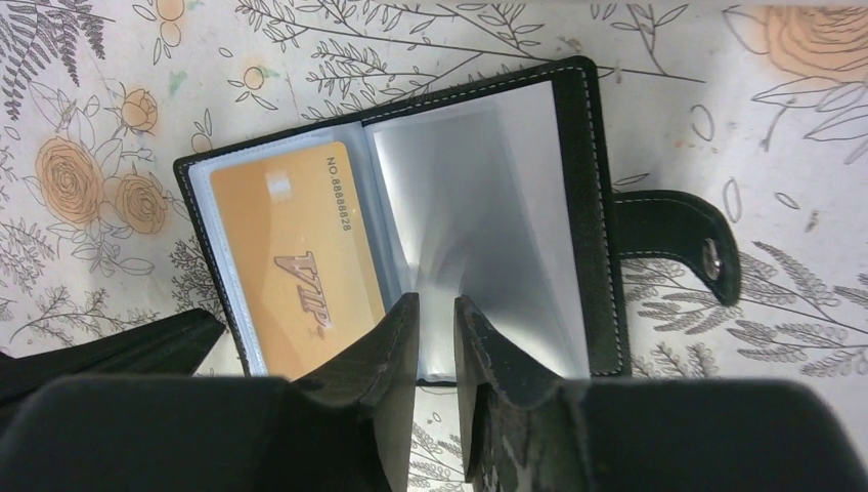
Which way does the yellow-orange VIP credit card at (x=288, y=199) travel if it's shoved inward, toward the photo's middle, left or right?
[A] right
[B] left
A

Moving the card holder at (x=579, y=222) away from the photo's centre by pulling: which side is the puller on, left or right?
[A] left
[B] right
B

